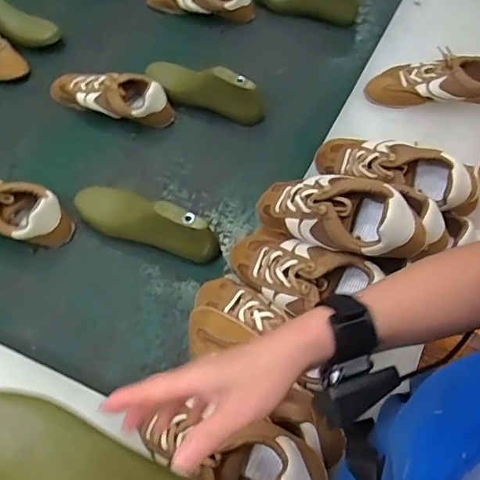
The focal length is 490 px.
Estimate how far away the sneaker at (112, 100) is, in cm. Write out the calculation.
Opposite edges: (50, 85), (174, 112)
Physical size across the line of sight: about 22.1 cm
Apparent size = sqrt((174 - 50)^2 + (112 - 85)^2) = 127 px
Distance = focal length * physical size / apparent size = 490 * 22.1 / 127 = 85.3 cm
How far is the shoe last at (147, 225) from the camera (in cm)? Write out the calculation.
Opposite edges: (73, 199), (219, 244)
Physical size across the line of sight: about 22.0 cm
Apparent size = sqrt((219 - 73)^2 + (244 - 199)^2) = 153 px
Distance = focal length * physical size / apparent size = 490 * 22.0 / 153 = 70.5 cm
